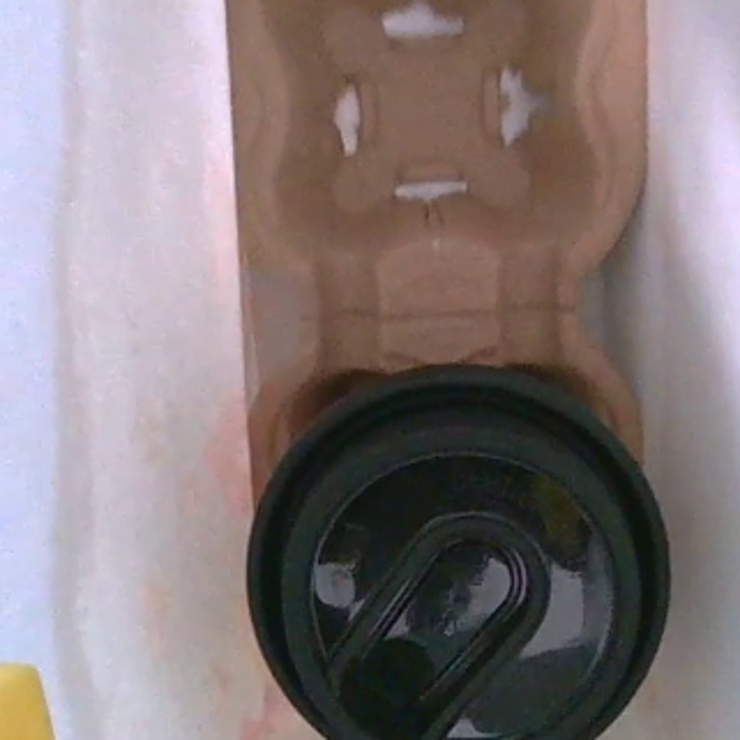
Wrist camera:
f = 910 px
Q1. Trimming the image from the bottom edge upward, which of the takeout coffee near (457,584) or the brown cardboard carrier near (434,114) stays visible longer?
[1] the takeout coffee
[2] the brown cardboard carrier
A1. 2

Q2. Discarding the one that sits higher in the picture, which of the takeout coffee near (457,584) or the brown cardboard carrier near (434,114) is kept?
[1] the takeout coffee
[2] the brown cardboard carrier
A2. 1

